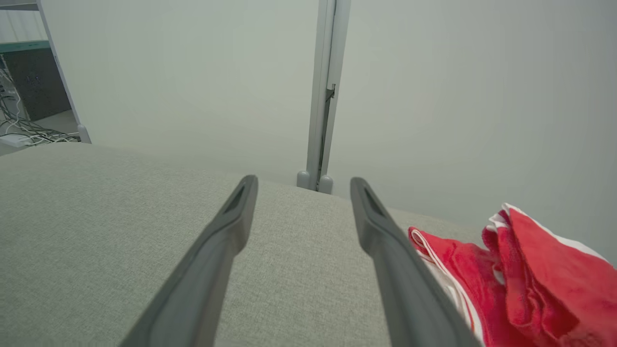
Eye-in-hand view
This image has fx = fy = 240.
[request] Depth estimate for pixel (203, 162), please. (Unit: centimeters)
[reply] 83.3 cm
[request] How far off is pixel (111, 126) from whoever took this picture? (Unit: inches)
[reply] 35.5 in
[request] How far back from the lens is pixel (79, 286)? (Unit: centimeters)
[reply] 22.0 cm
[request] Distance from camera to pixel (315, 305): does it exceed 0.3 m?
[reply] no
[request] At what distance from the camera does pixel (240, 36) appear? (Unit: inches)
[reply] 23.8 in
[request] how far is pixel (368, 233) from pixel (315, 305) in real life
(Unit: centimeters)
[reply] 18.0 cm
